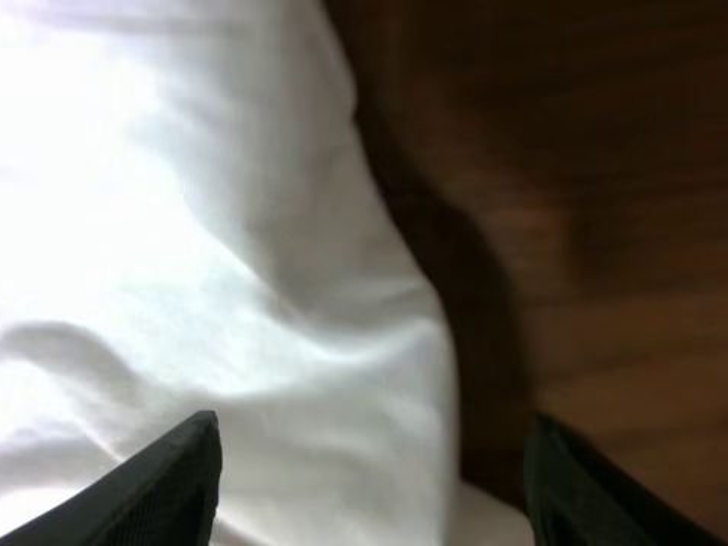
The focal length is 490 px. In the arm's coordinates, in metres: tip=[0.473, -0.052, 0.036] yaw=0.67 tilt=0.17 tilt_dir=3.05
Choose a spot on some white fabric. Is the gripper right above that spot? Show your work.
White fabric: at (153, 267)
Spot straight below the gripper: (391, 353)
Offset right in the picture ≈ -0.067 m
Offset up in the picture ≈ 0.020 m
Picture right, in the arm's axes = (cos(yaw), sin(yaw)) = (cos(0.67), sin(0.67)) = (0.784, 0.621)
Picture up, in the arm's axes = (-sin(yaw), cos(yaw)) = (-0.621, 0.784)
Move = offset right × picture right + offset up × picture up = -0.067 × (0.784, 0.621) + 0.020 × (-0.621, 0.784) = (-0.065, -0.026) m
New position = tip + move = (0.473, -0.052) + (-0.065, -0.026) = (0.408, -0.078) m
Distance to move = √((-0.065)² + (-0.026)²) = 0.070 m
Lined up (within 0.02 m)? 0.070 ≥ 0.02, so no
